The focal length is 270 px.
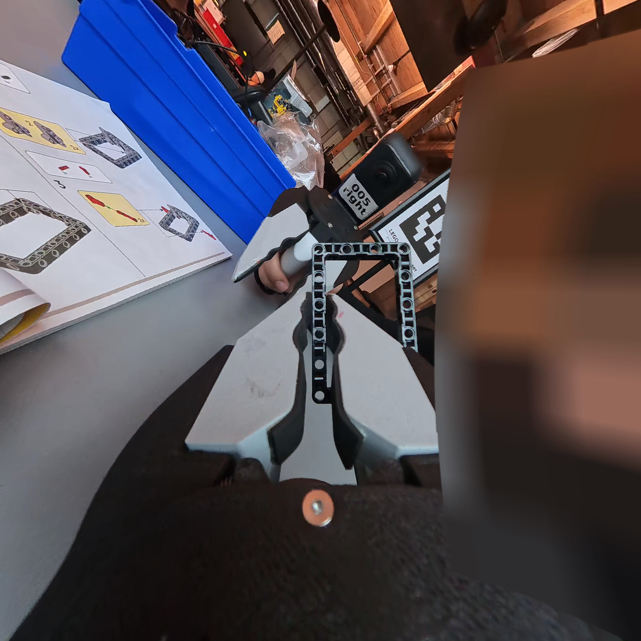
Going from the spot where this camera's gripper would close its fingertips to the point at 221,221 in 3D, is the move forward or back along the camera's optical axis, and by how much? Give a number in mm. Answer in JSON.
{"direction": "forward", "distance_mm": 228}

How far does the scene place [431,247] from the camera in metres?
0.86

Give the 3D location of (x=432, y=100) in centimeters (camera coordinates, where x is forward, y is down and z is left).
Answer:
(315.4, -258.2, -131.0)

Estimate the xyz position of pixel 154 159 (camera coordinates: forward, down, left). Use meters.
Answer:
(0.322, -0.192, 0.198)

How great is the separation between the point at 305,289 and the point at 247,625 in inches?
7.18

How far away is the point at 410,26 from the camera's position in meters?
2.99

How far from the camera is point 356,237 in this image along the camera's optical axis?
0.28 m

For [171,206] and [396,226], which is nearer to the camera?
[171,206]

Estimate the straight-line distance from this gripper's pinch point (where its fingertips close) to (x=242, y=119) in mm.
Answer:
475

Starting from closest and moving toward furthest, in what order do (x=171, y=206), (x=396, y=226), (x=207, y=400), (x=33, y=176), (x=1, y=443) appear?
1. (x=207, y=400)
2. (x=1, y=443)
3. (x=33, y=176)
4. (x=171, y=206)
5. (x=396, y=226)

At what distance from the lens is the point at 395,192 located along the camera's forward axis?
23.9 cm

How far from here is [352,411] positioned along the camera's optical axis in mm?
72

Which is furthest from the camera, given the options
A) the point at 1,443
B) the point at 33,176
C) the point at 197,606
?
the point at 33,176

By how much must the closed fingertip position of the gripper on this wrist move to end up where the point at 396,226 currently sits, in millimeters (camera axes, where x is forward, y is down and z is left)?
(684, -278, -237)

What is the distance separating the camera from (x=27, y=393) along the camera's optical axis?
109mm

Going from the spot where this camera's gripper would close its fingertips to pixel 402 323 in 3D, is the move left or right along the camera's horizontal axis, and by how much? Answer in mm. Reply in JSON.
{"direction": "right", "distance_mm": 45}

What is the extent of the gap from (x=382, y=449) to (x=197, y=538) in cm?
4.1

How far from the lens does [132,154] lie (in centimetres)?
27.5

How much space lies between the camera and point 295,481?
0.20m

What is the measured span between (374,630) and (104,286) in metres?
0.20

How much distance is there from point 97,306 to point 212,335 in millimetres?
83

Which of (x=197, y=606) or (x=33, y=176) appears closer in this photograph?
(x=197, y=606)

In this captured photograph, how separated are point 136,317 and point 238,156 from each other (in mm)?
258

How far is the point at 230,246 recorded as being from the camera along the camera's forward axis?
0.35m

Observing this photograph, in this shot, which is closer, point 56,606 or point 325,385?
point 56,606

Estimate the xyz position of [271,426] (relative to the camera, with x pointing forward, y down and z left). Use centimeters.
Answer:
(6.8, 2.7, 1.2)

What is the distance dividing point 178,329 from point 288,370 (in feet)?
0.47
